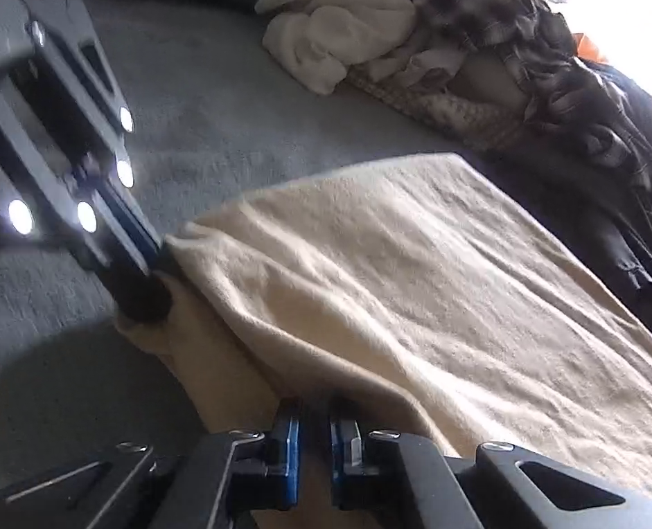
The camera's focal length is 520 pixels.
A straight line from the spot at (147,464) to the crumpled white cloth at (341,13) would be 63.5 centimeters long.
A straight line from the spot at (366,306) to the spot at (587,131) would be 41.1 centimeters long.
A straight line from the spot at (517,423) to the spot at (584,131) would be 40.3 centimeters long.
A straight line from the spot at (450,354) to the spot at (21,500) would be 17.4 centimeters long.
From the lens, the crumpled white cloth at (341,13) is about 60.5 centimeters away.
